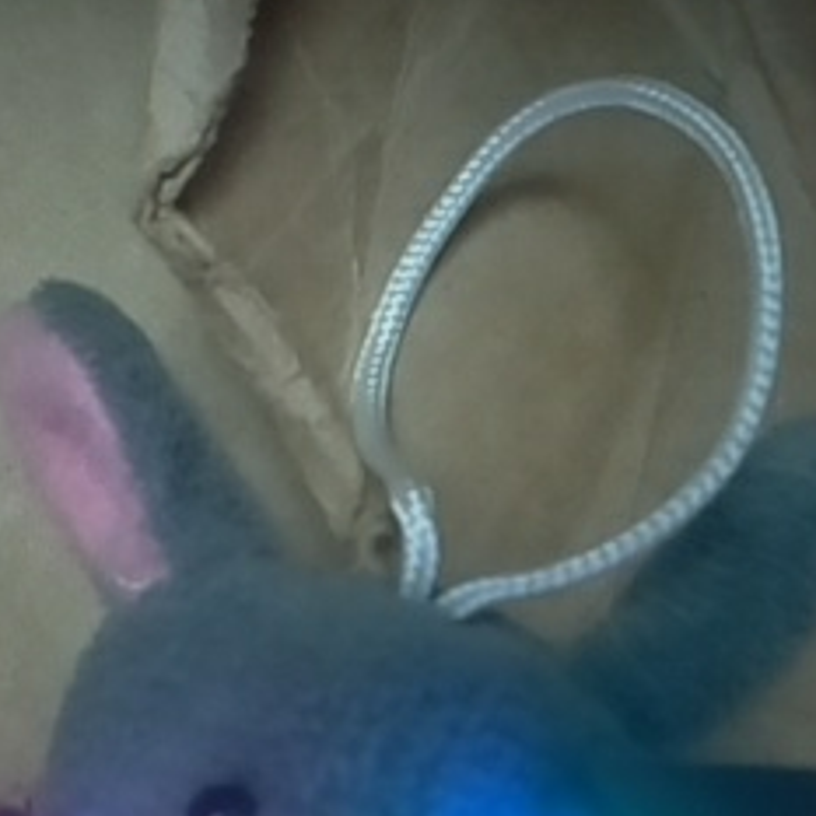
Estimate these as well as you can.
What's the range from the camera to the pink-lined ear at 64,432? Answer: 93 millimetres
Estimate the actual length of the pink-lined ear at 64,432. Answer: 25 millimetres
